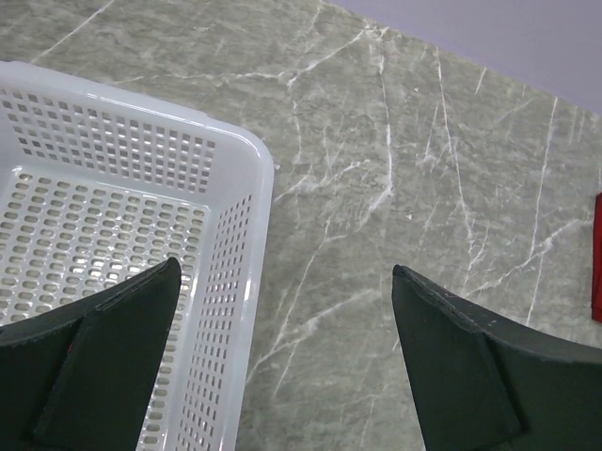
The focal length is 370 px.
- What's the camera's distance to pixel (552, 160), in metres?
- Approx. 0.576 m.
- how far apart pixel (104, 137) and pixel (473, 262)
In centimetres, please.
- Approx. 44.0 cm.
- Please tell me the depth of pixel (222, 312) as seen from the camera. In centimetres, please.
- Approx. 29.6 cm.
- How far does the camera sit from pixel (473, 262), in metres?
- Approx. 0.475 m.
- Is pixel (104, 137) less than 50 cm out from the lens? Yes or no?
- Yes.
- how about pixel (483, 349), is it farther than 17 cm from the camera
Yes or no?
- No.
